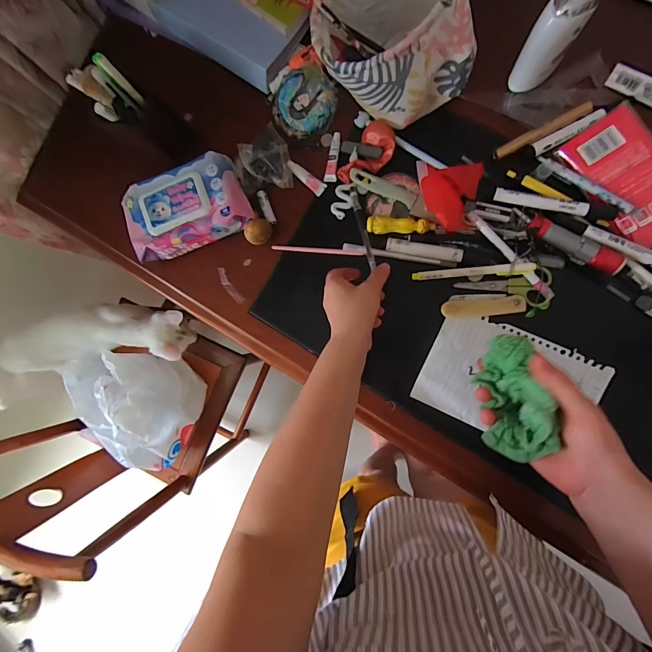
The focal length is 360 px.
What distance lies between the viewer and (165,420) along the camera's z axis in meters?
0.751

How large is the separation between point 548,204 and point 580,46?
197 millimetres

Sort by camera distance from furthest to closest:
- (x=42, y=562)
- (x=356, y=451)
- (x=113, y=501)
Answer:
(x=356, y=451), (x=113, y=501), (x=42, y=562)

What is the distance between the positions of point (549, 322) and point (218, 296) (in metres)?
0.518

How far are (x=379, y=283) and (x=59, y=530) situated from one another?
0.722 metres

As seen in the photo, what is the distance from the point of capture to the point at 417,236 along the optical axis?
475 millimetres

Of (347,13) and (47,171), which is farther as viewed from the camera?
(47,171)

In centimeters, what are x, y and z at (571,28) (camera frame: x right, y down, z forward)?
(25.7, -31.0, 37.1)

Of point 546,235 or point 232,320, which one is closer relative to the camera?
point 546,235

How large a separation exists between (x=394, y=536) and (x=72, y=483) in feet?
2.379

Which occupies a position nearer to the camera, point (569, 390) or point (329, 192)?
point (569, 390)

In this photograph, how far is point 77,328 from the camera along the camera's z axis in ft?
2.311

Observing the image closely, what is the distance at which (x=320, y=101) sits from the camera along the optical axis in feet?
1.588

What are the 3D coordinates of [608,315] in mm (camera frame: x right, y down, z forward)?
(394, -15, 496)

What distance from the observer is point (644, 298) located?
43.1 cm

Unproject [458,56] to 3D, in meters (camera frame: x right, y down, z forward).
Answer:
(0.145, -0.295, 0.388)

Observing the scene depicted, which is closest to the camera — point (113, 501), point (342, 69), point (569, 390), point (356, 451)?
point (569, 390)

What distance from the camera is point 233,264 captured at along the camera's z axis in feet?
1.716

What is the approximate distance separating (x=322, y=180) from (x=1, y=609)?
192.8cm

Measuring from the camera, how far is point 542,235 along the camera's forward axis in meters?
0.435

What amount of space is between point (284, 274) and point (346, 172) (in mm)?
166

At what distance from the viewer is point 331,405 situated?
34.0cm

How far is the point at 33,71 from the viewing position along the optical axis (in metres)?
0.506
